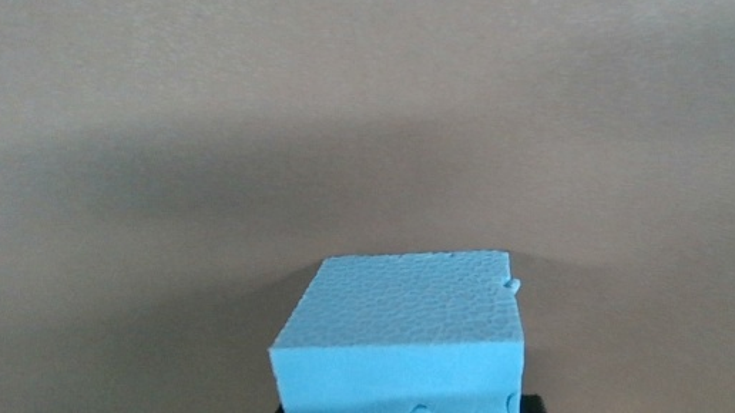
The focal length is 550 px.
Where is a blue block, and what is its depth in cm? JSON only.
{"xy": [396, 353], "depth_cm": 12.1}
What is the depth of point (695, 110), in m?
0.16
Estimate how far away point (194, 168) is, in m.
0.17
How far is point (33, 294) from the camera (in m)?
0.18
